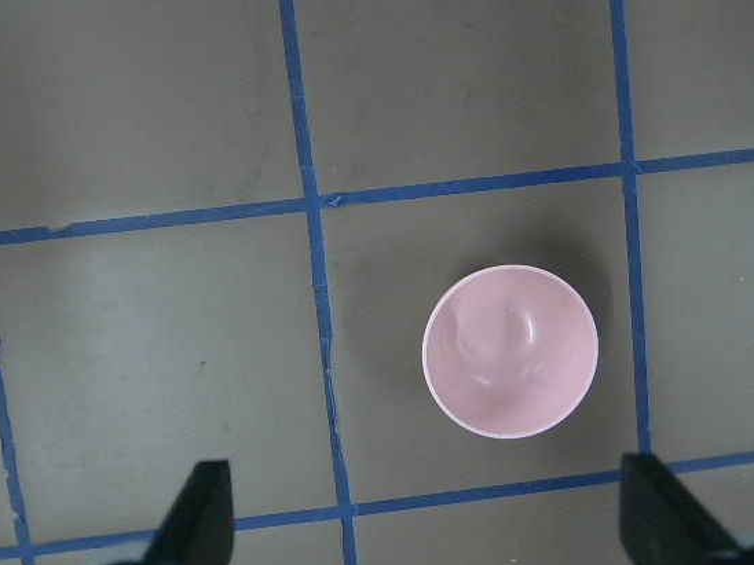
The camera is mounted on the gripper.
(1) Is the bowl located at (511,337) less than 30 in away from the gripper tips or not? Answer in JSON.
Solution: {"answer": true}
